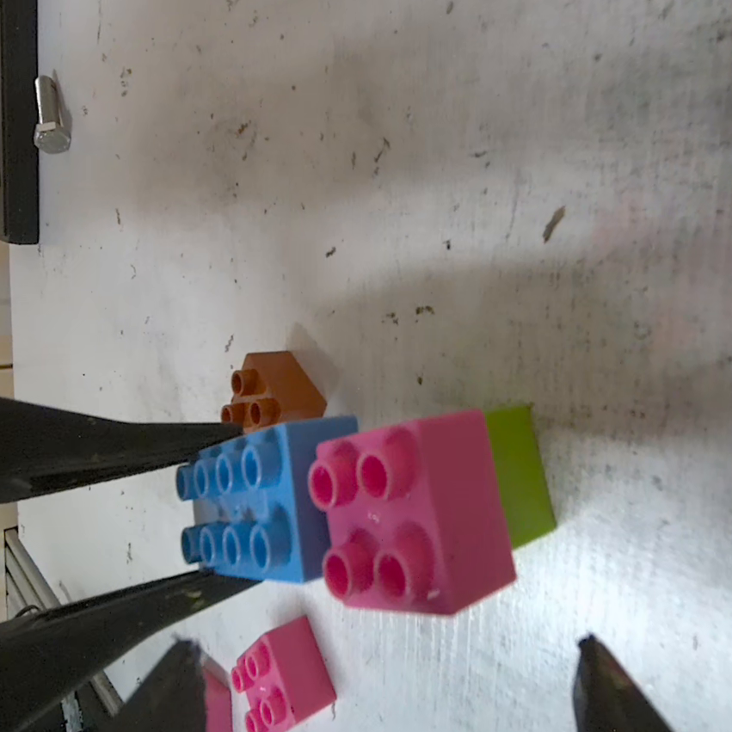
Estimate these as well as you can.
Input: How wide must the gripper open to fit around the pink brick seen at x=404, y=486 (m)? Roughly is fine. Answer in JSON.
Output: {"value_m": 0.04}
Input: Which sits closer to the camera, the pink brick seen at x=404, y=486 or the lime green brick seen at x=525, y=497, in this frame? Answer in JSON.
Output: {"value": "pink brick"}
